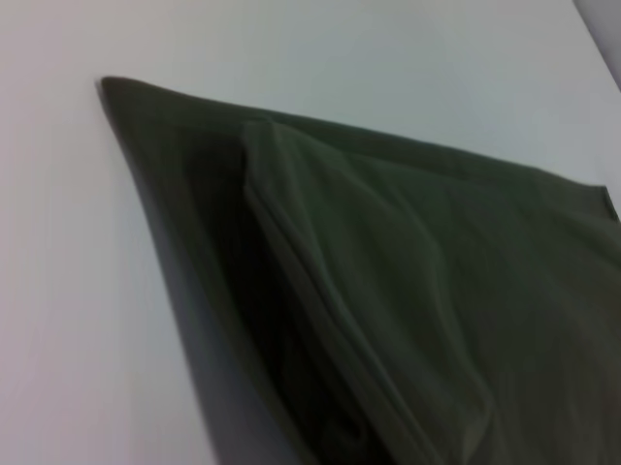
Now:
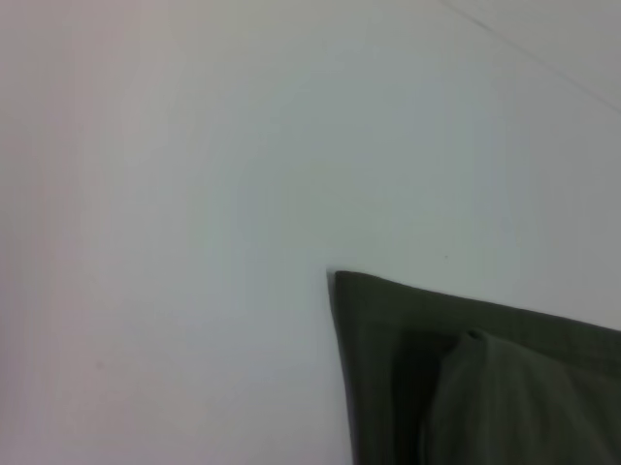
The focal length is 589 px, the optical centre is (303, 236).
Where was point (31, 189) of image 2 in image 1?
out of view
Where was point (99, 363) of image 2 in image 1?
out of view
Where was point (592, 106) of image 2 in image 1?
out of view
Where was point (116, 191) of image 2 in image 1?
out of view
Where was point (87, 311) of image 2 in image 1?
out of view
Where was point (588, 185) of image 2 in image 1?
[347, 70]
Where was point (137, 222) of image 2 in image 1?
out of view
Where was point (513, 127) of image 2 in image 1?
[262, 15]
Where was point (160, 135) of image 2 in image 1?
out of view
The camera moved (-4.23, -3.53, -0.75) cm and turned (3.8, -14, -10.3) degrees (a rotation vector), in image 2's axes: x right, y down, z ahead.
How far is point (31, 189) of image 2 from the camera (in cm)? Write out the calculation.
In image 1: out of view, so can't triangulate
Estimated depth ~ 19.2 cm
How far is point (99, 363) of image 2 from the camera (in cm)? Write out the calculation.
In image 1: out of view, so can't triangulate
Estimated depth ~ 18.4 cm
